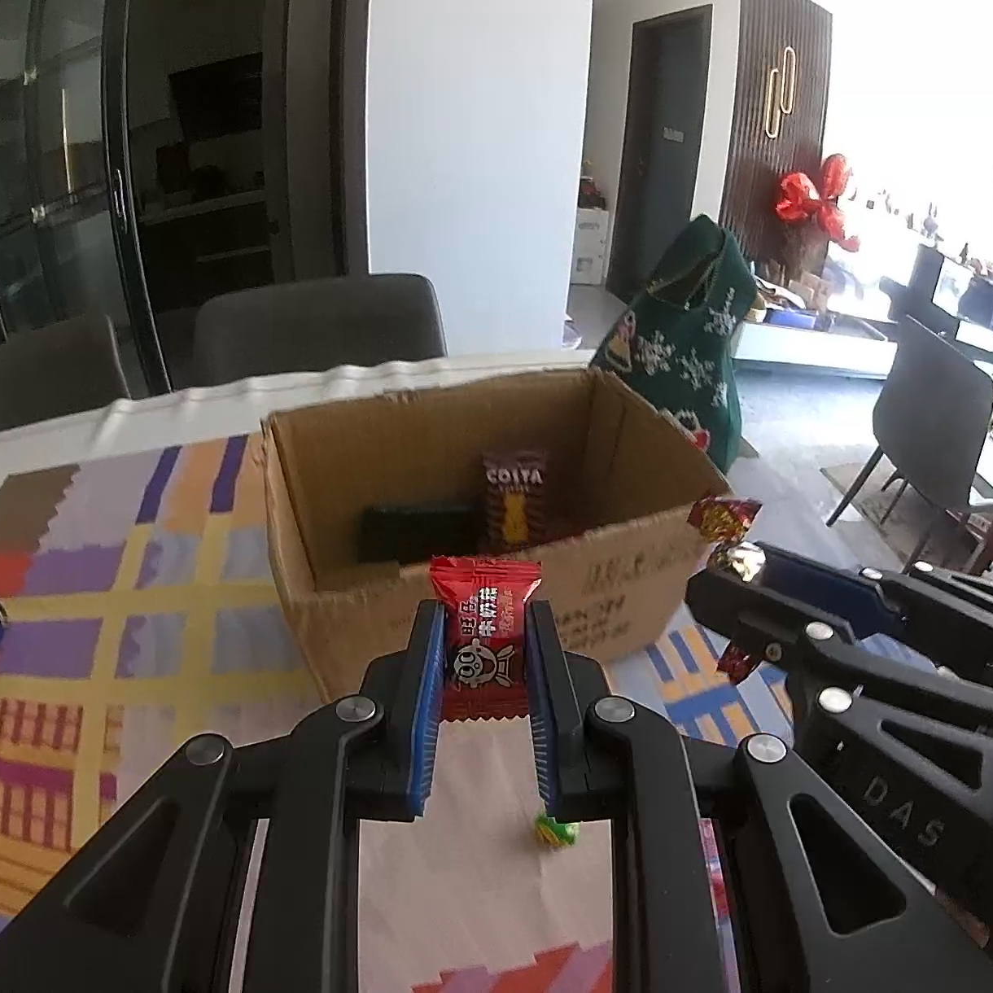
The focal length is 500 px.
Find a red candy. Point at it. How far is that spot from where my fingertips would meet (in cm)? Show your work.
Where the fingertips would meet: at (482, 619), depth: about 13.1 cm
Red candy: at (485, 639), depth: about 11.6 cm
Ahead = object depth - fingertip depth = 11.6 - 13.1 = -1.5 cm
Right of the fingertips: about 0.1 cm
Down from the fingertips: about 0.1 cm
Straight-line distance = sqrt(ahead^2 + right^2 + down^2) = sqrt((-1.5)^2 + 0.1^2 + 0.1^2) = 1.5 cm
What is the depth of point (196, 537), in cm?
39.9
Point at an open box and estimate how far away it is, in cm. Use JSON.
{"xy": [490, 463], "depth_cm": 34.6}
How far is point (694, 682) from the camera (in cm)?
31.4
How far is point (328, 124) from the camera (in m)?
1.078
